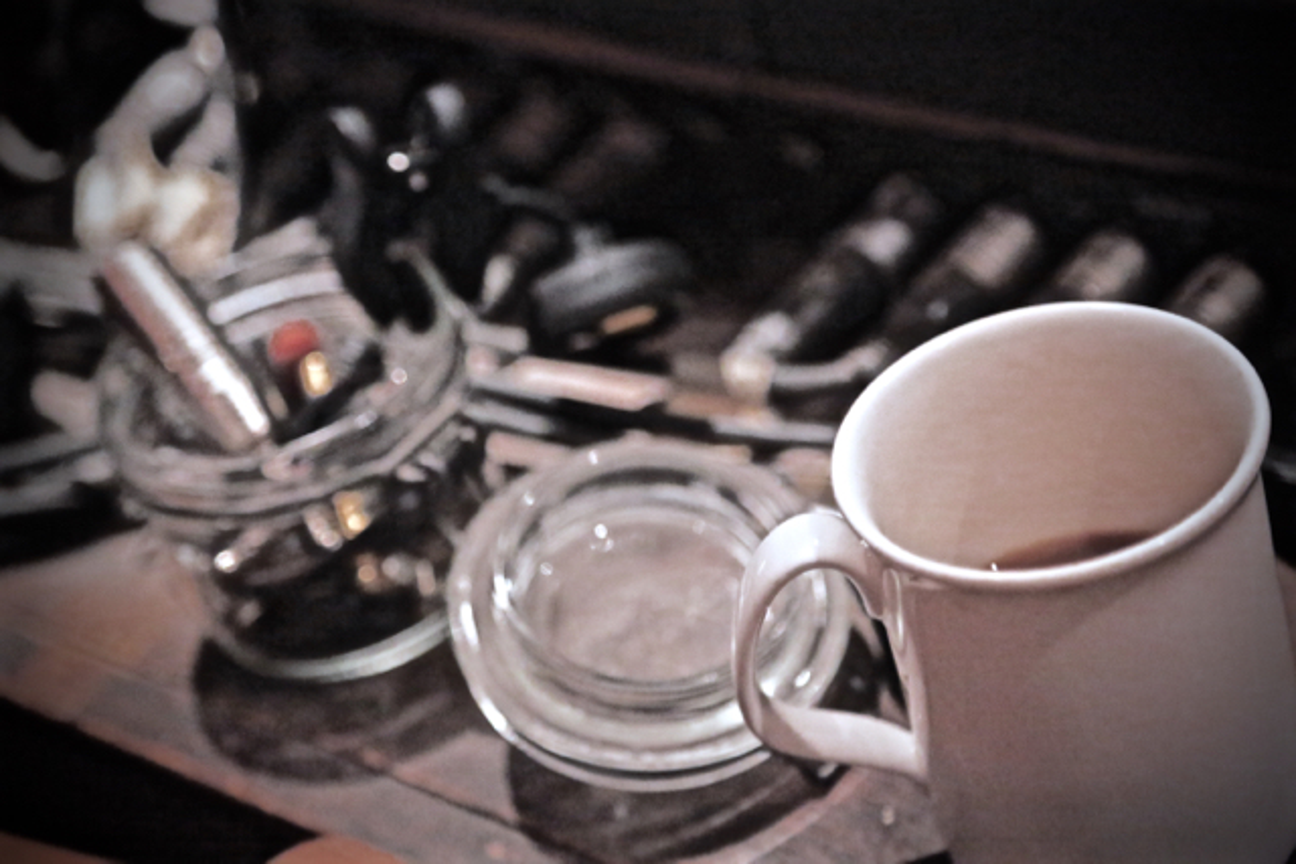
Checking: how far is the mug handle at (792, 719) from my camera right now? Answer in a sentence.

Measured from the camera, the mug handle at (792, 719) is 37cm away.

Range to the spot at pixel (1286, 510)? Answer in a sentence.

The range from the camera to the spot at pixel (1286, 510) is 44cm.

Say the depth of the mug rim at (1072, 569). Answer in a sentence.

Looking through the camera, the mug rim at (1072, 569) is about 31cm away.

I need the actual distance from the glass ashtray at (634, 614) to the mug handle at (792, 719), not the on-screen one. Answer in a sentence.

The glass ashtray at (634, 614) and the mug handle at (792, 719) are 10cm apart.

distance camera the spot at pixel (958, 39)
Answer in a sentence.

The spot at pixel (958, 39) lies at roughly 53cm from the camera.

